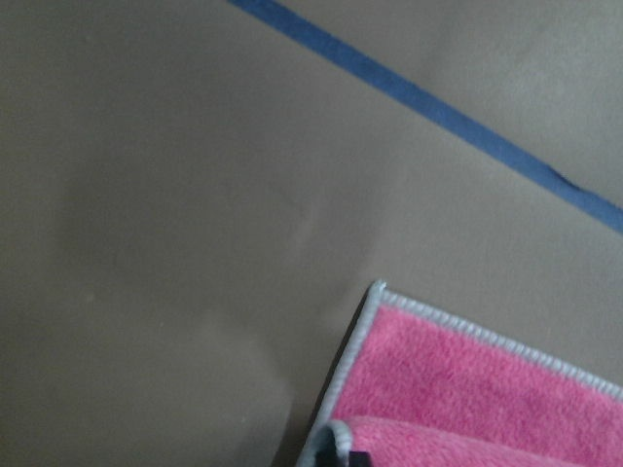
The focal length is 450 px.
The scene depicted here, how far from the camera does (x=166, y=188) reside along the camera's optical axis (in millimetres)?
187

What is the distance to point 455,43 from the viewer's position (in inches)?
7.79

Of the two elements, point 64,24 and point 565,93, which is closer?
point 64,24

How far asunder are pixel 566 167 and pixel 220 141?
0.155m

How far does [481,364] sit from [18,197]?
20.7 centimetres

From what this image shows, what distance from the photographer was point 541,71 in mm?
203

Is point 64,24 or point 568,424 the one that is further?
point 568,424

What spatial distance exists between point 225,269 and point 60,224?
0.223 ft

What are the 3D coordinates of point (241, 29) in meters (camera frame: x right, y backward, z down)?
(-0.029, -0.187, -0.086)

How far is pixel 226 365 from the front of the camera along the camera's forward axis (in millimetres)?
192

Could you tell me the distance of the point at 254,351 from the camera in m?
0.193

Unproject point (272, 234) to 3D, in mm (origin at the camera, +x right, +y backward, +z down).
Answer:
(-17, -192, -1)

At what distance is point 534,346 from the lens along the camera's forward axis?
0.208 metres

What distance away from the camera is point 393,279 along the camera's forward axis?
0.654 ft

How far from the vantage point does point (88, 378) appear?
18.6 cm

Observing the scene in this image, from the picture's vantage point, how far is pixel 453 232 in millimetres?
201

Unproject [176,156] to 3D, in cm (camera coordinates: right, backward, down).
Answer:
(-5.6, -18.7, -3.3)

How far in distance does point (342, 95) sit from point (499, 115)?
0.234 feet

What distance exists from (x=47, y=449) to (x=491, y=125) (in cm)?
23.4

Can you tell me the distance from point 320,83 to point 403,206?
6.4 cm
